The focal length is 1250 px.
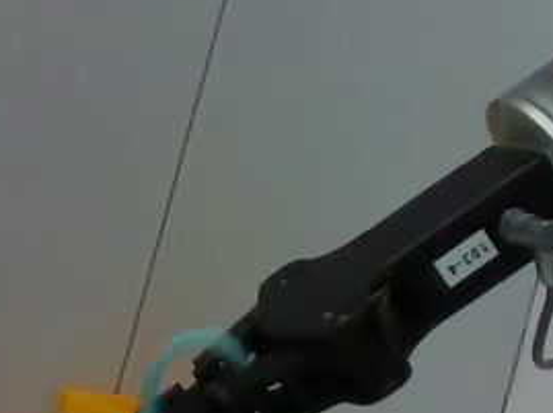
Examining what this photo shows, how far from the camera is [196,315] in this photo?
62.6 centimetres

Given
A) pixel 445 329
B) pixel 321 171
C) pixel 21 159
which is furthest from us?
pixel 445 329

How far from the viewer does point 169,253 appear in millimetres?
602

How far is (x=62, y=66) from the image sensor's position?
52.5cm

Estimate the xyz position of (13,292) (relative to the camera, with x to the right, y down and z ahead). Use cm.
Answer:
(-11.2, 3.7, 52.7)

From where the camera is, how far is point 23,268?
0.528m

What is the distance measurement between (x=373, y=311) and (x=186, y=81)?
24.7 centimetres

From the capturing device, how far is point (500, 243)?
0.383 meters

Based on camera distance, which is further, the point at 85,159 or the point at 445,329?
the point at 445,329

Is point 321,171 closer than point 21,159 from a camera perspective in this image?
No

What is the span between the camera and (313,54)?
2.169 feet

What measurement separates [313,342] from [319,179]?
325 mm

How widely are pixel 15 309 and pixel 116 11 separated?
0.449ft

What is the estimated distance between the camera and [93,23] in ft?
1.752

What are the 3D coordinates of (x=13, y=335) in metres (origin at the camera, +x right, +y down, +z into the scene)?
(-0.113, 0.056, 0.531)

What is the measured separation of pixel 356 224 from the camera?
0.724 metres

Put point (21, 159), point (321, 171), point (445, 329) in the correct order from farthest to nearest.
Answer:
1. point (445, 329)
2. point (321, 171)
3. point (21, 159)

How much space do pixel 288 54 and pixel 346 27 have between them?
0.049m

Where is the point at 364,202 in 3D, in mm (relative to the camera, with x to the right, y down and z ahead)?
(50, -2, 725)

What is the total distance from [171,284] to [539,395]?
1.264ft

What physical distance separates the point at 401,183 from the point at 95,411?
0.281 metres

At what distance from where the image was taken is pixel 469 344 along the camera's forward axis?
85.8 centimetres

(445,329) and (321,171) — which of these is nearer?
(321,171)
